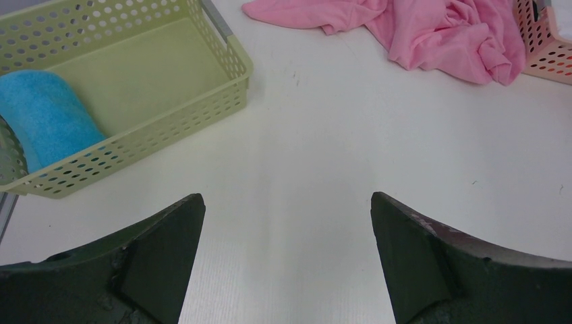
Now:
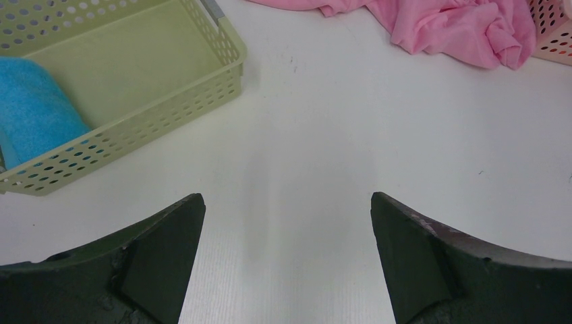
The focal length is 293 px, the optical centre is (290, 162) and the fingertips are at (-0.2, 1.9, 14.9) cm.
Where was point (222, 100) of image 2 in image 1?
[229, 111]
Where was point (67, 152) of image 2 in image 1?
[85, 158]
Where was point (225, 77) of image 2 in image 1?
[232, 90]
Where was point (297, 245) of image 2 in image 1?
[299, 249]
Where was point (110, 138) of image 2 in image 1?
[124, 145]
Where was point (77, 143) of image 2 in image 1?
[94, 149]
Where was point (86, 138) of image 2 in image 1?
[103, 145]
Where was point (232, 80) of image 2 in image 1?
[238, 93]
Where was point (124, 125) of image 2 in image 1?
[138, 134]
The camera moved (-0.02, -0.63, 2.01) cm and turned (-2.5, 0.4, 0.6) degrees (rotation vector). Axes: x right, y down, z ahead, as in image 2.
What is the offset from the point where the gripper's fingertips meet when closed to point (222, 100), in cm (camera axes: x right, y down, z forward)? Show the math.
In image 1: (229, 111)
Lens distortion: small
Corrected for the turn = (229, 111) rotated by (2.5, -0.4, -0.6) degrees = (226, 98)
Disparity in x = 226 - 222 = 4 px, too small to triangulate
Estimated depth: about 38.0 cm
Right of the camera: about -8.8 cm
Down from the camera: about -8.2 cm
Offset = (right, down, depth) - fingertips = (-8.8, -8.2, 38.0) - (-0.2, 1.9, 14.9) = (-8.6, -10.1, 23.1) cm
Between the fingers? no
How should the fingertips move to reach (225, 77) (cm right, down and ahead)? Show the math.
In image 1: (232, 90)
Lens distortion: small
Corrected for the turn = (232, 90) rotated by (2.5, -0.4, -0.6) degrees = (228, 77)
Disparity in x = 228 - 225 = 3 px, too small to triangulate
Estimated depth: about 33.2 cm
Right of the camera = (x - centre x) * depth / focal length = (225 - 290) * 33.2 / 293 = -7.4 cm
Down from the camera = (y - centre y) * depth / focal length = (77 - 162) * 33.2 / 293 = -9.6 cm
Offset = (right, down, depth) - fingertips = (-7.4, -9.6, 33.2) - (-0.2, 1.9, 14.9) = (-7.2, -11.5, 18.3) cm
Between the fingers? no
